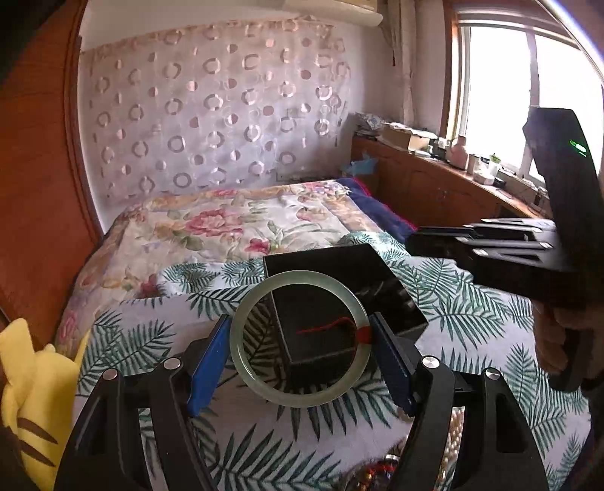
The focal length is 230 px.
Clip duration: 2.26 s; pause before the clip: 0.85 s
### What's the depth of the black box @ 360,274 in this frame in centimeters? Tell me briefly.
The distance between the lens and the black box @ 360,274 is 27.4 cm.

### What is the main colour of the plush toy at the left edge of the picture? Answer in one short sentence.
The plush toy is mainly yellow.

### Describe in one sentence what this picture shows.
A gripper holds a pale ring in front of an open black box on a bed with leaf-patterned and floral covers, in a bedroom with a window and a cluttered wooden ledge.

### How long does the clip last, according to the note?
2.26 seconds

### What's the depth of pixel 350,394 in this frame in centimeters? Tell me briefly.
In this image, the depth of pixel 350,394 is roughly 18.1 cm.

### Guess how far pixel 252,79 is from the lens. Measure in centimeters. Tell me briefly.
The camera is separated from pixel 252,79 by 142.7 cm.

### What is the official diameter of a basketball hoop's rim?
18 inches (about 45.7 cm)

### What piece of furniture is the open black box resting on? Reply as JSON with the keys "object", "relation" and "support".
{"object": "open black box", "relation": "on", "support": "bed"}

